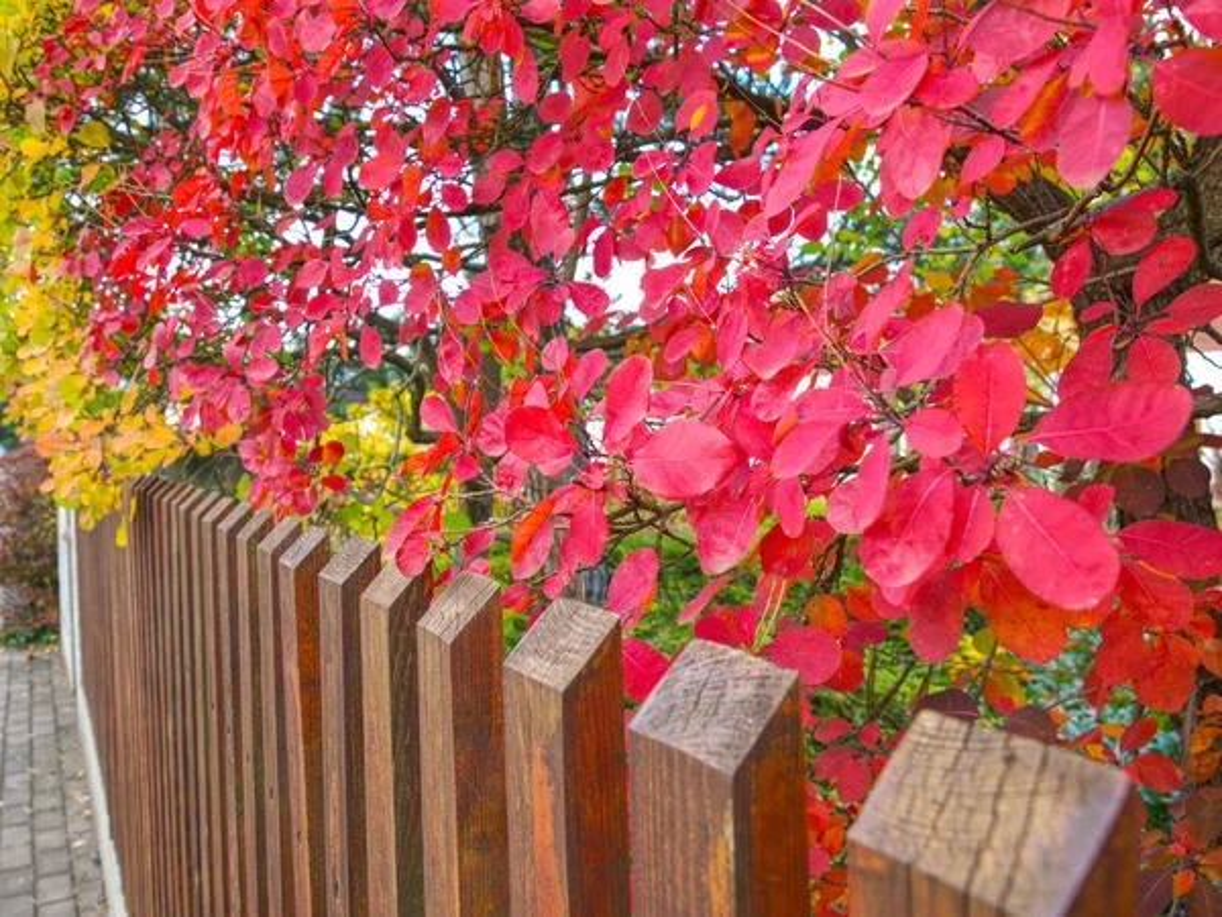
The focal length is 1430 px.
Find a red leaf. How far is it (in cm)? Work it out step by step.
Location: (1117, 422)
Endpoints: (1031, 435), (1190, 410)
Apparent size = √((1190 − 1031)² + (435 − 410)²) = 161 px
True size ≈ 6.5 cm
Distance from the camera = focal length × true size ÷ apparent size = 1430 × 6.5 ÷ 161 = 57.7 cm
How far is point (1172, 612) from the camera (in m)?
0.694
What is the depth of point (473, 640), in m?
0.729
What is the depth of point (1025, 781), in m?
0.475
